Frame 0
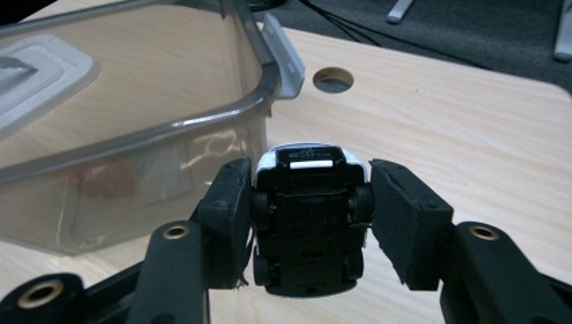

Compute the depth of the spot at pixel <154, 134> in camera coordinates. about 14.7 centimeters
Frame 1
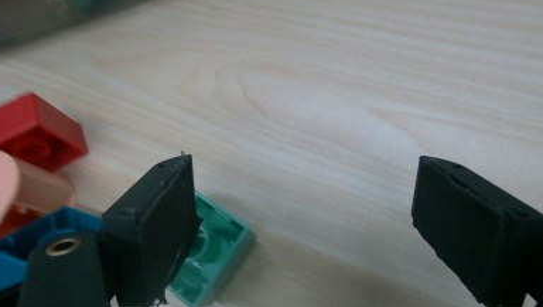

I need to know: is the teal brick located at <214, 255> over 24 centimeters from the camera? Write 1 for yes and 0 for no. 0
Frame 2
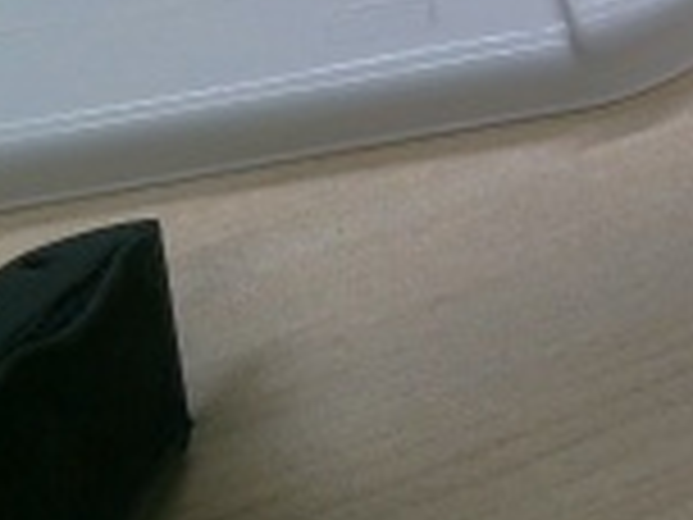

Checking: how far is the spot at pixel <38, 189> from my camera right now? about 11.7 centimeters
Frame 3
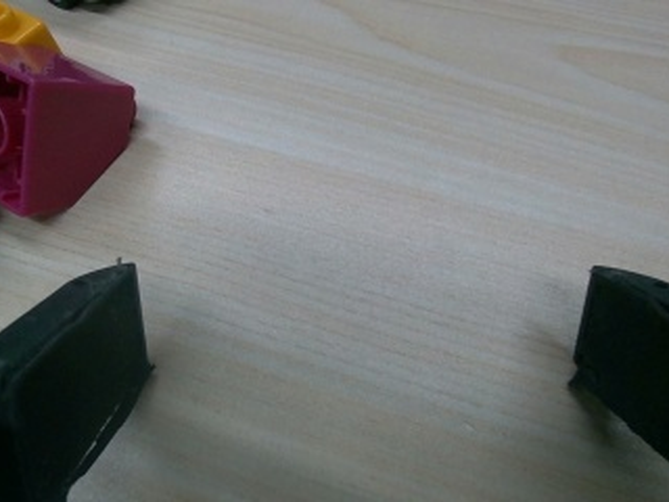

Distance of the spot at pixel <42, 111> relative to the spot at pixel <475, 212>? about 10.2 centimeters
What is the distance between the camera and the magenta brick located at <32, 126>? about 9.3 centimeters
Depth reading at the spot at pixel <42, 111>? about 9.4 centimeters
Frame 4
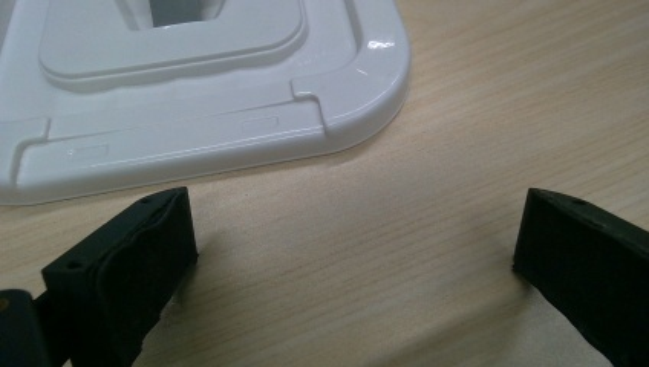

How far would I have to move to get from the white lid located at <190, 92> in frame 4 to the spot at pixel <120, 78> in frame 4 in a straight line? about 2.5 centimeters
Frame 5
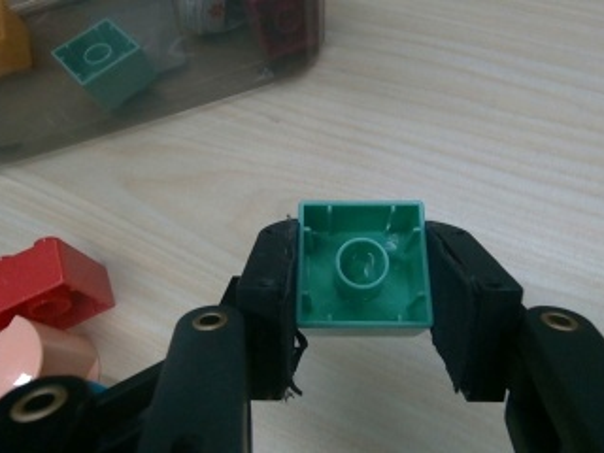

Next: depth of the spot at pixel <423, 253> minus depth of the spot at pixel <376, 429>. about -4.4 centimeters
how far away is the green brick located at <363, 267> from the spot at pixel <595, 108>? about 15.8 centimeters
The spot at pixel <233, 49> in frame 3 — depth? about 14.1 centimeters
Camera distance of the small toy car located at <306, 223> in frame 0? about 9.6 centimeters
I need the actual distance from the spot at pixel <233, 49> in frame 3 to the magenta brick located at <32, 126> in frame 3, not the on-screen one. about 6.9 centimeters
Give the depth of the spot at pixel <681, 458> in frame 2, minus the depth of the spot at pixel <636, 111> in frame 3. -3.8 centimeters
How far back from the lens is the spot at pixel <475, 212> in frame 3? about 11.5 centimeters
